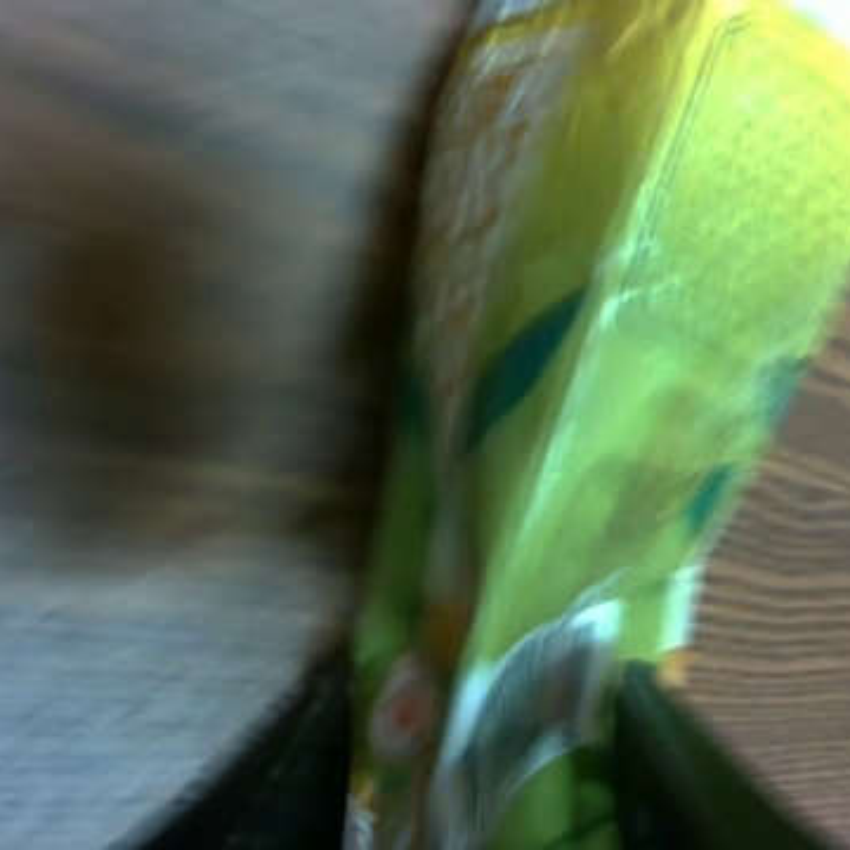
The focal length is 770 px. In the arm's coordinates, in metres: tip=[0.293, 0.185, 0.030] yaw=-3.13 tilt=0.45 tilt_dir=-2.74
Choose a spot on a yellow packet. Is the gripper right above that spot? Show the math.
Yellow packet: pixel (629, 310)
Going straight down, the gripper lands at: (388, 578)
Offset right in the image ≈ 0.011 m
Offset up in the image ≈ 0.049 m
Image right, in the arm's axes = (cos(yaw), sin(yaw)) = (cos(-3.13), sin(-3.13)) = (-1.000, -0.012)
Image up, in the arm's axes = (-sin(yaw), cos(yaw)) = (0.012, -1.000)
Move = offset right × image right + offset up × image up = 0.011 × (-1.000, -0.012) + 0.049 × (0.012, -1.000) = (-0.010, -0.049) m
Target = tip + move = (0.293, 0.185) + (-0.010, -0.049) = (0.283, 0.136) m
Length of the move = √((-0.010)² + (-0.049)²) = 0.050 m
Lined up (within 0.02 m)? 0.050 ≥ 0.02, so no
